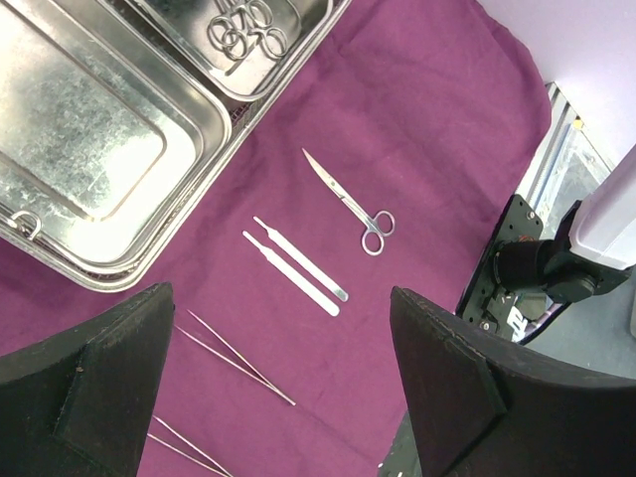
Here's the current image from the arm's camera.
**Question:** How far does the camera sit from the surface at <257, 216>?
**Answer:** 38.8 cm

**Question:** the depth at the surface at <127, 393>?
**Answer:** 10.3 cm

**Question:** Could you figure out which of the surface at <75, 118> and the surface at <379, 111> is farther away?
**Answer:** the surface at <379, 111>

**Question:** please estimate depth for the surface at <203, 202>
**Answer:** 36.1 cm

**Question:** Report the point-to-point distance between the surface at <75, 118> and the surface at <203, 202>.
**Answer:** 11.6 cm

